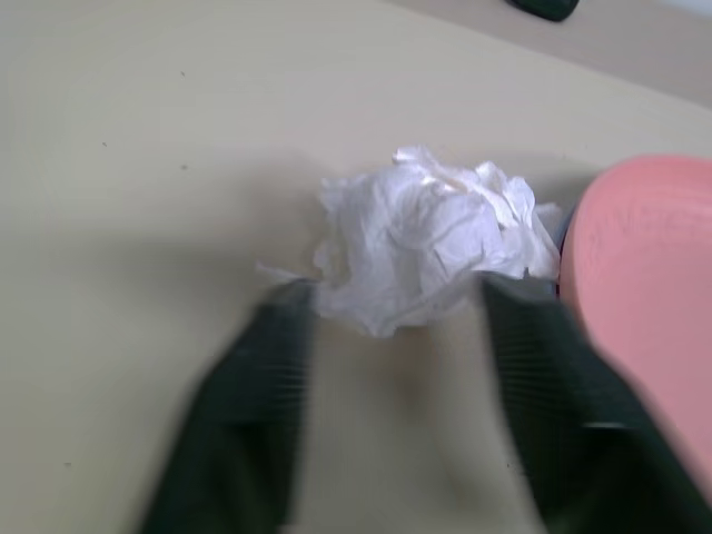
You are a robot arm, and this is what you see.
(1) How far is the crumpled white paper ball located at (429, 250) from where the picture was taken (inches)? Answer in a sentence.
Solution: Relative to the camera, the crumpled white paper ball located at (429, 250) sits at a depth of 4.1 inches.
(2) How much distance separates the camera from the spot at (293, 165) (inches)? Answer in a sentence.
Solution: The z-distance from the camera to the spot at (293, 165) is 6.4 inches.
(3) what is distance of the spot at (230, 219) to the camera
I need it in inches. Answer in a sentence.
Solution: The distance from the camera to the spot at (230, 219) is 5.5 inches.
